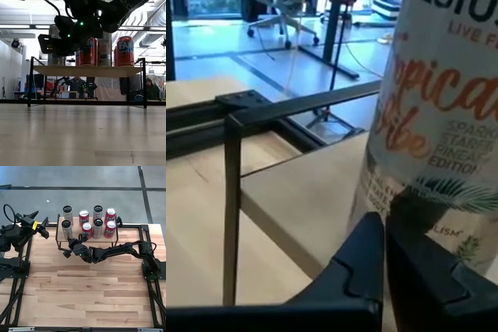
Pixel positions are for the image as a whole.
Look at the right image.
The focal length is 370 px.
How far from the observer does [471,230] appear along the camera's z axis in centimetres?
11.0

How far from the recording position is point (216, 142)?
17.57 inches

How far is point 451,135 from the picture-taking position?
0.096 meters

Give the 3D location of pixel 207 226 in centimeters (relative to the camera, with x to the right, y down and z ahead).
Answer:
(-11.3, 5.5, 34.0)

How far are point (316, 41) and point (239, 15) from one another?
0.835 meters

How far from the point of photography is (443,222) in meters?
0.109

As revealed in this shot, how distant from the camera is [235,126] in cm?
14.8

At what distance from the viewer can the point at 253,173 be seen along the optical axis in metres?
0.175

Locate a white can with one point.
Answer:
(485, 97)

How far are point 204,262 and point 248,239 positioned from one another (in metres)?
0.043

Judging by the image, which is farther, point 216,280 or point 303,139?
point 303,139

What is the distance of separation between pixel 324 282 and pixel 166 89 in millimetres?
549

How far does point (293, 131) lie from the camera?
1.567 feet

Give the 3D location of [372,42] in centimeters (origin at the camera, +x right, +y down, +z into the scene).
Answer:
(47.0, -141.9, 413.6)

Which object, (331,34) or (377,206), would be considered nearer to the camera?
(377,206)

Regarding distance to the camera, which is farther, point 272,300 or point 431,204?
point 272,300

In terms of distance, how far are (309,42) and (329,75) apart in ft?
2.309

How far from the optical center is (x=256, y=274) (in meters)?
0.305
